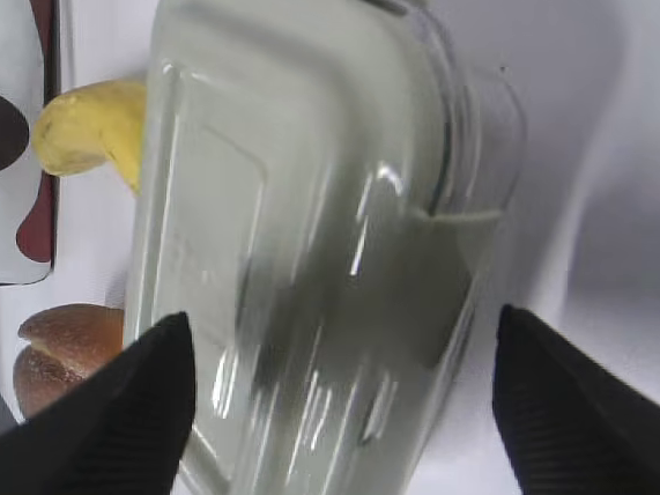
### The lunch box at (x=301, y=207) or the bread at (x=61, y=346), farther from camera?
The bread is more distant.

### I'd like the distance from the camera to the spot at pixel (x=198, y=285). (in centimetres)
Maybe 14.7 centimetres.

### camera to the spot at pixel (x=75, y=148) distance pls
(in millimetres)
Looks like 278 millimetres.

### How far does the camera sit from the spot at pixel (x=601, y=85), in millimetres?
That's 127 millimetres.

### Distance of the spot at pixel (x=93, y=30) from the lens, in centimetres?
About 32.9 centimetres from the camera.

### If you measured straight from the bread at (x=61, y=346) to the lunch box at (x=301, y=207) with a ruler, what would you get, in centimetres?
They're about 21.3 centimetres apart.

